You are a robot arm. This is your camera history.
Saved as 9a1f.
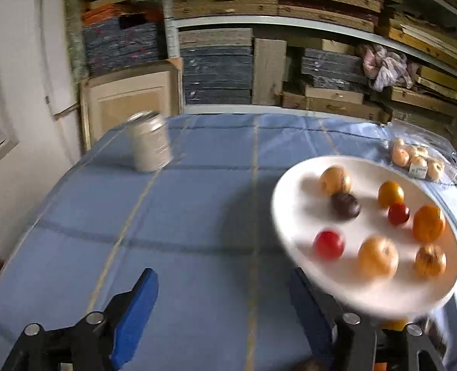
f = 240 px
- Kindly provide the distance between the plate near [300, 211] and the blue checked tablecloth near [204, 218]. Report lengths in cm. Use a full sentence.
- The real-world distance between the plate near [300, 211] and the blue checked tablecloth near [204, 218] is approximately 11.7 cm.
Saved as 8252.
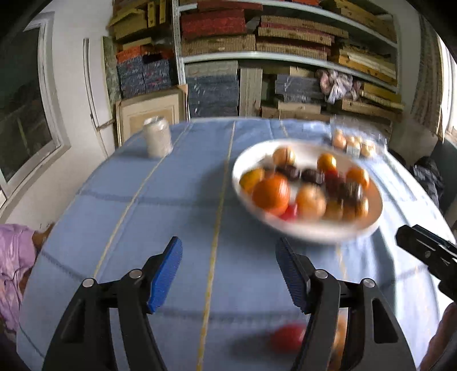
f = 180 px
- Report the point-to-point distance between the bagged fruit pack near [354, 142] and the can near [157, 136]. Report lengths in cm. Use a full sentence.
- From the bagged fruit pack near [354, 142] to the can near [157, 136] it is 51.1 cm.
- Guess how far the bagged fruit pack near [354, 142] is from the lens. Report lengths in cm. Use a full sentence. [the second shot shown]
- Seen from the camera, the bagged fruit pack near [354, 142] lies at a depth of 38.2 cm.
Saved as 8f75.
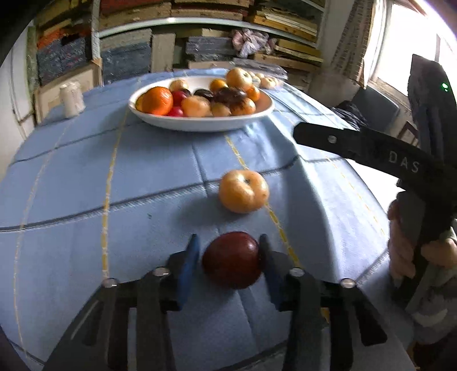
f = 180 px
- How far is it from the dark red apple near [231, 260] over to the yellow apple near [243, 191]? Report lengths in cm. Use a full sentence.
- The distance separating the dark red apple near [231, 260] and the yellow apple near [243, 191] is roughly 6.3 cm.
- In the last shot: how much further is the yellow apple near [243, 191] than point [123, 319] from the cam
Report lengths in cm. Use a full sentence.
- The offset in depth of the yellow apple near [243, 191] relative to point [123, 319] is 9.3 cm.
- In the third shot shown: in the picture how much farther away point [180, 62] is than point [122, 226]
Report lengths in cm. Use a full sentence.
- Behind point [122, 226], at a greater camera distance, sits point [180, 62], by 98.9 cm.
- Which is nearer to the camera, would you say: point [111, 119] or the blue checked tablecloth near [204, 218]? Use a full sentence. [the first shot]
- Depth-wise, of point [111, 119] and the blue checked tablecloth near [204, 218], the nearer is the blue checked tablecloth near [204, 218].
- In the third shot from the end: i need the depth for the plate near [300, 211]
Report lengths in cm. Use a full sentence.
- The camera's distance to the plate near [300, 211] comes out to 27.6 cm.
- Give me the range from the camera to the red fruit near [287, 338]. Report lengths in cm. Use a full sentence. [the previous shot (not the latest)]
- Measured from the camera, the red fruit near [287, 338] is 10.4 cm away.
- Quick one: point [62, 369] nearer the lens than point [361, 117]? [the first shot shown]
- Yep.
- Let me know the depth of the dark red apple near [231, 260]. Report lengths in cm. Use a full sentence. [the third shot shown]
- The camera's distance to the dark red apple near [231, 260] comes out to 9.9 cm.
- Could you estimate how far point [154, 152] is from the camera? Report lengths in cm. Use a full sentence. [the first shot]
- The depth of point [154, 152] is 35.5 cm.
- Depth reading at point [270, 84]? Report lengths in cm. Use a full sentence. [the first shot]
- Judging by eye, point [270, 84] is 123.1 cm from the camera.
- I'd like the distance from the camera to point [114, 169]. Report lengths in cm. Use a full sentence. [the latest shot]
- The camera sees point [114, 169] at a depth of 17.9 cm.
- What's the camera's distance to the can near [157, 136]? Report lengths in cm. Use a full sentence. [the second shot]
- The photo places the can near [157, 136] at a depth of 36.0 cm.
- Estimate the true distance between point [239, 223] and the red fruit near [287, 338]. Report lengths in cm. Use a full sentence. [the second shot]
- The vector from point [239, 223] to the red fruit near [287, 338] has a length of 15.8 cm.
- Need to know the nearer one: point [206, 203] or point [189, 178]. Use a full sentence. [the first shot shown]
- In the depth comparison of point [206, 203] and point [189, 178], the closer one is point [206, 203].
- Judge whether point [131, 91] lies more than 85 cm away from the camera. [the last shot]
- Nope.
